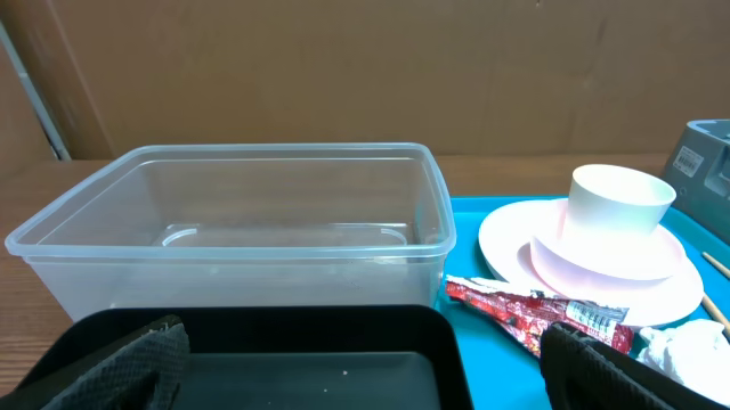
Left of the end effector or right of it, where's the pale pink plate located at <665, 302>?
right
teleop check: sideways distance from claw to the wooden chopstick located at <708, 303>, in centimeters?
28.9 centimeters to the right
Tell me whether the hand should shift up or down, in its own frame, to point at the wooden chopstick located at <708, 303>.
down
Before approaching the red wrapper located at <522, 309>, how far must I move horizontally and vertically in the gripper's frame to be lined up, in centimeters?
12.0 centimeters to the right / 12.2 centimeters down
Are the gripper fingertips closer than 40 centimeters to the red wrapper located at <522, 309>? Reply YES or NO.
YES
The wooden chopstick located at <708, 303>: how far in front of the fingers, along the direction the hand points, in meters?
around 0.171 meters
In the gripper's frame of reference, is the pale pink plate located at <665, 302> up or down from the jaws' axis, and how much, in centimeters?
12.3 centimeters down
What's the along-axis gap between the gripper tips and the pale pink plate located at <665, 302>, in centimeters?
around 15.6 centimeters
